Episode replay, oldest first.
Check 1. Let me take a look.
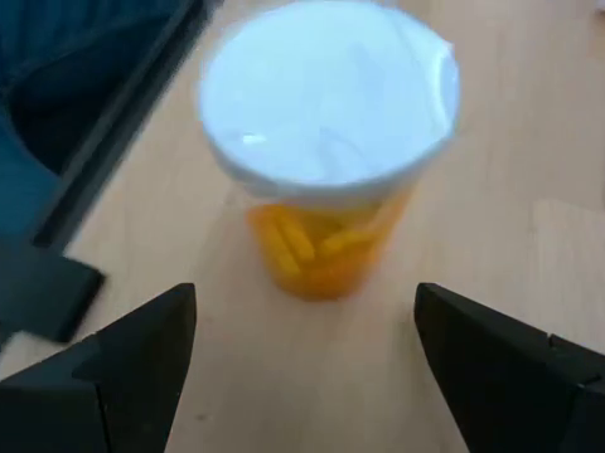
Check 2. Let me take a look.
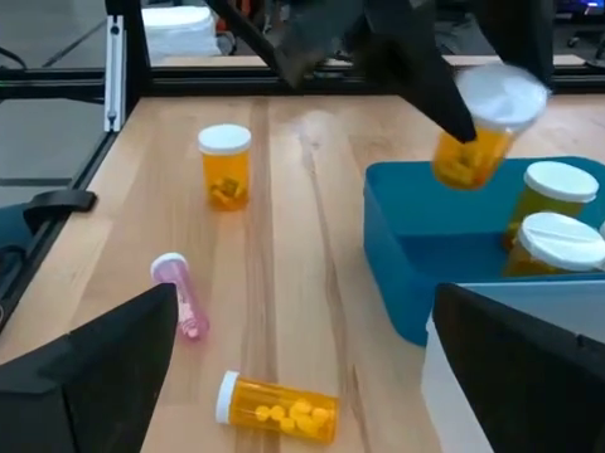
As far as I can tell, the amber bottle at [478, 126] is 218 millimeters from the camera.
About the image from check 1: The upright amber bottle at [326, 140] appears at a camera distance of 67 millimeters.
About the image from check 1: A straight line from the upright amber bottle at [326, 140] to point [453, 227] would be 79 millimeters long.
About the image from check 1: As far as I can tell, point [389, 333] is 117 millimeters from the camera.
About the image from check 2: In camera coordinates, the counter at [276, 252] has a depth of 330 millimeters.
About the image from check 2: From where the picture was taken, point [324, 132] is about 500 millimeters away.
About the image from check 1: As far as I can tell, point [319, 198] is 65 millimeters from the camera.
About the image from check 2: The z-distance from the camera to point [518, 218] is 329 millimeters.
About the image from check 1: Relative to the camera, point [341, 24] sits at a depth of 79 millimeters.
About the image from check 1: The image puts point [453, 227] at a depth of 132 millimeters.
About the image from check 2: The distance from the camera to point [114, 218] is 352 millimeters.
